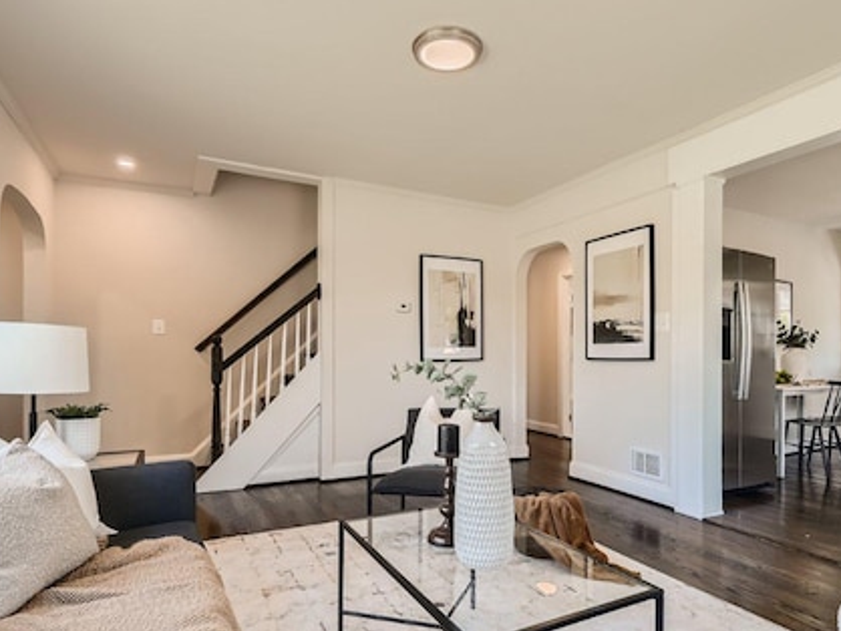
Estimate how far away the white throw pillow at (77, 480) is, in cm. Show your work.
Opposite edges: (38, 428), (116, 532)
Physical span: about 43.3 cm
Span in the image = sqrt((116 - 38)^2 + (532 - 428)^2) = 130 px
Focal length: about 520 px
Distance = focal length * physical span / span in the image = 520 * 43.3 / 130 = 173.2 cm
